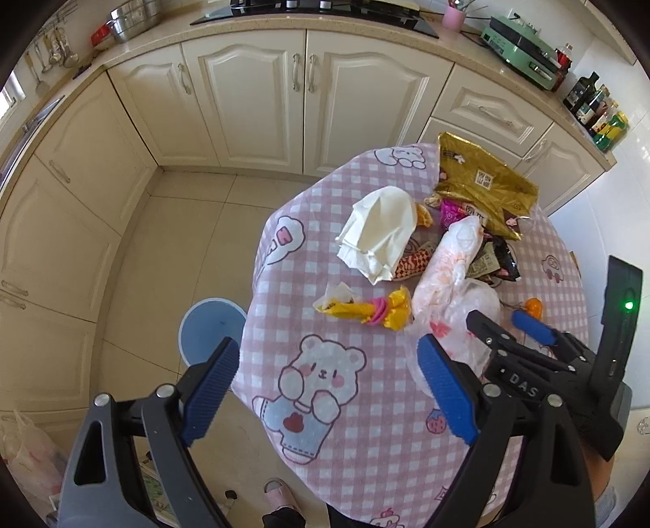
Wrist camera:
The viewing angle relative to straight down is 20 degrees.
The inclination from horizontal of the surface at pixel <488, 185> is 88 degrees.
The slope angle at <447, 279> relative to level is 34 degrees.
